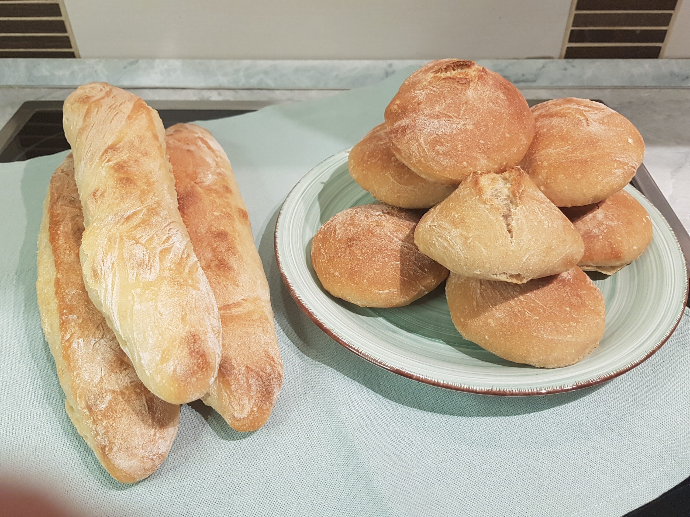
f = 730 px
The true length of the round bread roll seen at x=499, y=230, not its pixel size, is 102 mm.
Judging by eye, the round bread roll seen at x=499, y=230 is 451 mm from the camera.
